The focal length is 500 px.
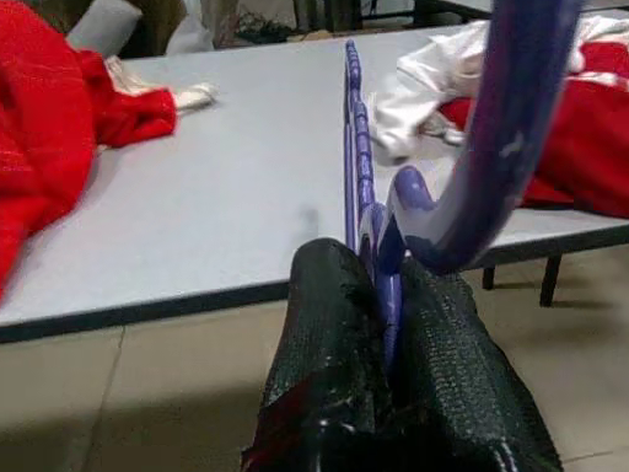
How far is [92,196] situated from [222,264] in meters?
0.168

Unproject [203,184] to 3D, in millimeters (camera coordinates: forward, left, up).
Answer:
(422, 92, 42)

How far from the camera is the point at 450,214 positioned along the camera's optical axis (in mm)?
54

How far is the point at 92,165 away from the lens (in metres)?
0.478

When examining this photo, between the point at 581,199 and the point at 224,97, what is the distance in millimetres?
448

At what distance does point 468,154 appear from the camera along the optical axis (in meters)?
0.048

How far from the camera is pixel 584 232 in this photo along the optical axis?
0.312 m

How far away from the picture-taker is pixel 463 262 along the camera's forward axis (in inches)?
2.20

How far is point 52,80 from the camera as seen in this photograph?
0.457 meters

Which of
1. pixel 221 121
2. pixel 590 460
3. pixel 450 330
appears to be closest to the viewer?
pixel 450 330

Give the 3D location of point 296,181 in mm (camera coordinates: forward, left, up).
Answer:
(410, 14, 44)

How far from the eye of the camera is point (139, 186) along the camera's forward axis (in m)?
0.430

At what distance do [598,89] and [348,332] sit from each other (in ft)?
1.099

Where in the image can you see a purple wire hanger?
[522, 96]

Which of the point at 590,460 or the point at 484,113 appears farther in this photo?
the point at 590,460

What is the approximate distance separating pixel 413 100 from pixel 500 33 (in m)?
0.421

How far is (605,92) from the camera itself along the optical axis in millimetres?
321

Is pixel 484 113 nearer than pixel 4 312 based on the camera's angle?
Yes
